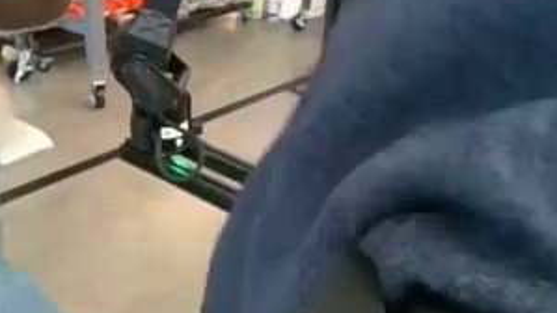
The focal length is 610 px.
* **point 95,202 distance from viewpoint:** 208 centimetres.
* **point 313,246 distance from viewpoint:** 11 centimetres.
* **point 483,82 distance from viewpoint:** 10 centimetres.
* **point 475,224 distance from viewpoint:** 8 centimetres.
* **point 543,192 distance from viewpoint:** 8 centimetres.
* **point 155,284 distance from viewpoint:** 173 centimetres.
